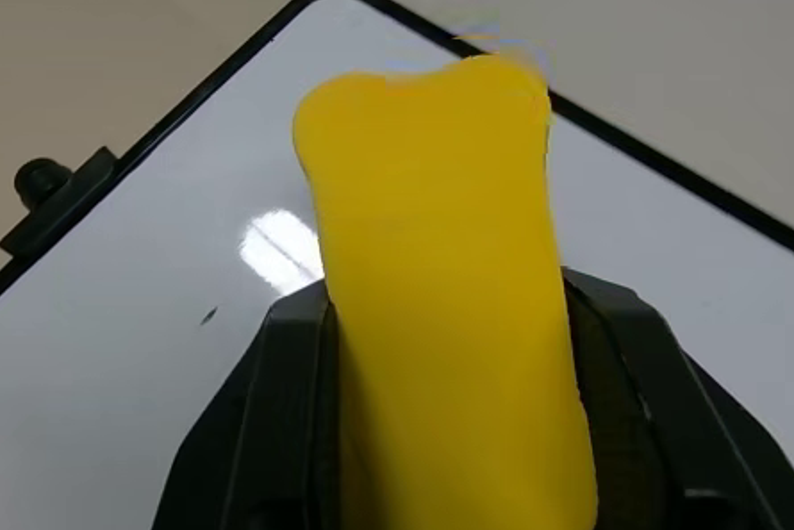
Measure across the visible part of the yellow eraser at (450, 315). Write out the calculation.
Real size ~ 2.8 cm
Edges: (340, 328), (565, 302)
Size in pixels = sqrt((565 - 340)**2 + (328 - 302)**2) = 226 px
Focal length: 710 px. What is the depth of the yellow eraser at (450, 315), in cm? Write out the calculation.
Depth = focal length * real size / size in pixels = 710 * 2.8 / 226 = 8.8 cm
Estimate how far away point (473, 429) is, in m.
0.081
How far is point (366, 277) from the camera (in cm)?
8.9
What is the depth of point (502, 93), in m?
0.098
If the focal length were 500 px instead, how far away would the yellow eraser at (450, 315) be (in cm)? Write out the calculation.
Depth = focal length * real size / size in pixels = 500 * 2.8 / 226 = 6.2 cm
